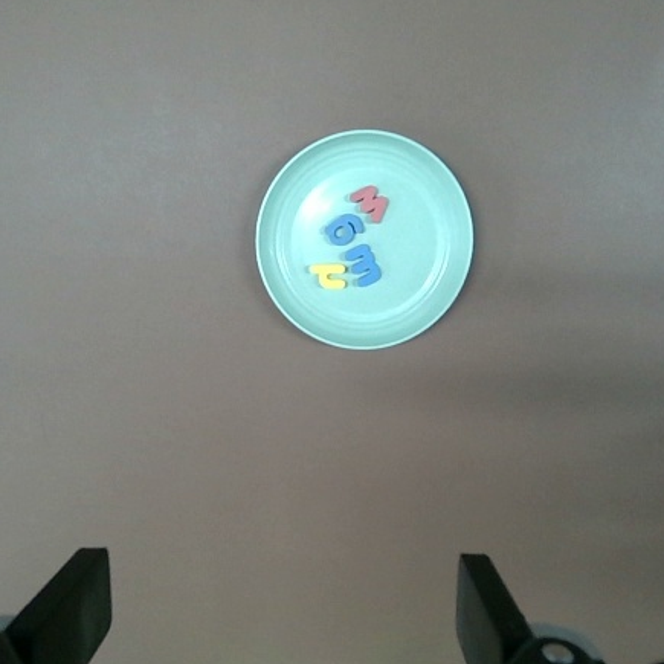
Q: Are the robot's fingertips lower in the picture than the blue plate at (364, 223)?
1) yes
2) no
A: 1) yes
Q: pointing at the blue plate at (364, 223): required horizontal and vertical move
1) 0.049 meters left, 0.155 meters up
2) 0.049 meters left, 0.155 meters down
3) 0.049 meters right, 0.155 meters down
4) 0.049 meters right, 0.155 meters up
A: 4) 0.049 meters right, 0.155 meters up
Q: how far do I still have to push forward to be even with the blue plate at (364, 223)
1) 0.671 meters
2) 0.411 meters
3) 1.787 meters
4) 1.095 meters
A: 2) 0.411 meters
